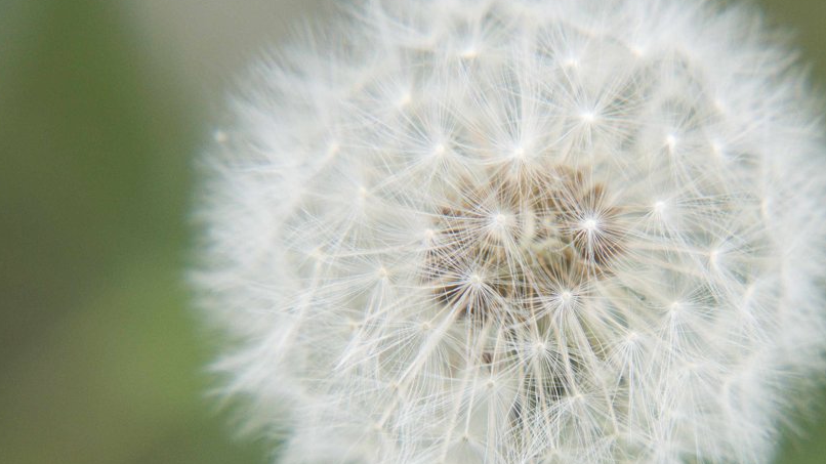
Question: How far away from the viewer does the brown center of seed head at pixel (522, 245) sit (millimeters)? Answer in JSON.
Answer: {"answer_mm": 86}

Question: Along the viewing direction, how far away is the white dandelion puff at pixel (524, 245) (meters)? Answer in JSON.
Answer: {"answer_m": 0.086}

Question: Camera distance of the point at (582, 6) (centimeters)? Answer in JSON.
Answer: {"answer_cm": 9.6}

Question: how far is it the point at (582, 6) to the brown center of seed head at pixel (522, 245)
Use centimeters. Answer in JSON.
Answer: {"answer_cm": 2.1}

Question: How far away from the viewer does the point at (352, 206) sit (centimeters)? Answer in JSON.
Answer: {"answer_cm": 9.0}

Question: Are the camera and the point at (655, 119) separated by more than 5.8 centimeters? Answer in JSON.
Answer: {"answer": true}

